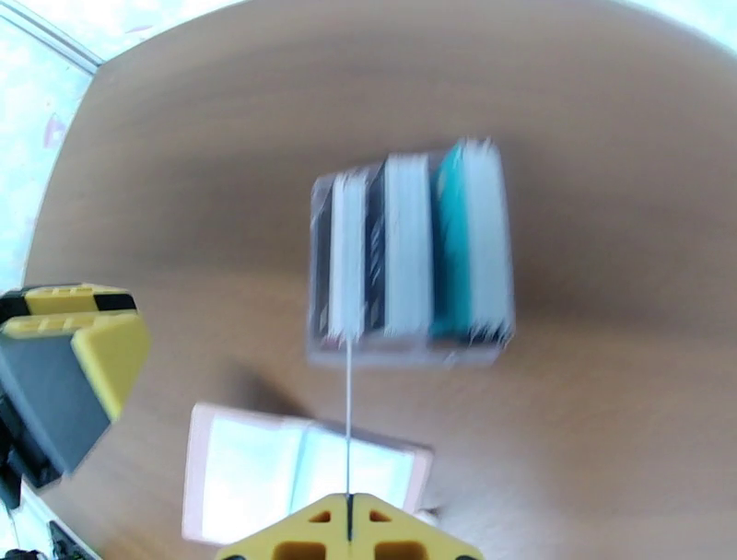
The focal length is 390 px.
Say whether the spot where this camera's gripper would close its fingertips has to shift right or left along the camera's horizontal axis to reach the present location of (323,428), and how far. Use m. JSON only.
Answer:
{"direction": "left", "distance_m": 0.028}

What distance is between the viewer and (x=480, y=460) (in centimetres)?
22.1

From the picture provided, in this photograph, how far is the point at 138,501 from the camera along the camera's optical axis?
0.954ft

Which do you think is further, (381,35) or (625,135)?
(381,35)

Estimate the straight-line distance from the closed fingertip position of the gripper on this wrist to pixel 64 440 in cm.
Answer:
11.4

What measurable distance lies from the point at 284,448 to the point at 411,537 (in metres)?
0.206

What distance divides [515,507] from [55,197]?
2.066ft

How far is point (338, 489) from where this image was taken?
0.239 meters

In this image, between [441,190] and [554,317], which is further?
[554,317]

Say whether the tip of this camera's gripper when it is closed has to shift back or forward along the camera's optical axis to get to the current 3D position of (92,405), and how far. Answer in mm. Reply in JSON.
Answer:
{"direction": "forward", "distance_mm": 21}

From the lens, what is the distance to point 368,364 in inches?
9.75

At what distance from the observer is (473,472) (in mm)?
221

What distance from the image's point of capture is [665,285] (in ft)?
0.649

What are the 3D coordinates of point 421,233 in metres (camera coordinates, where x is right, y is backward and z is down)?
(0.027, -0.177, -0.033)

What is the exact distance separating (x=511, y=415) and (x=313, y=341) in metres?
0.138

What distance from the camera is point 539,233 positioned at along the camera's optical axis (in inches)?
8.93

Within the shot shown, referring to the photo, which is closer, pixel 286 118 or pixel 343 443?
pixel 343 443

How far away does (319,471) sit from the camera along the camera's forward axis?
245 millimetres

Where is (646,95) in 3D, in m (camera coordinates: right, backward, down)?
(0.233, -0.209, -0.172)

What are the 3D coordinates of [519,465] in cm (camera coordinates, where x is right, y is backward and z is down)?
(9.8, -21.3, 10.0)

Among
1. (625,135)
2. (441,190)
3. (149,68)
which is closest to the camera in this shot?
(441,190)

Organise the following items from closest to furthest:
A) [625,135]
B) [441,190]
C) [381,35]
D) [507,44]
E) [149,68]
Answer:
[441,190]
[625,135]
[507,44]
[381,35]
[149,68]

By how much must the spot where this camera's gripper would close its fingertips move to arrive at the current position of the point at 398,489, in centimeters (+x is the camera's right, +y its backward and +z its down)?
(2.1, -14.1, 7.0)

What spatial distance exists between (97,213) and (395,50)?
0.355m

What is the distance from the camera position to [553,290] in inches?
8.70

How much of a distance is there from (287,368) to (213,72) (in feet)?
1.026

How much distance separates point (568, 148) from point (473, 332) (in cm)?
16.6
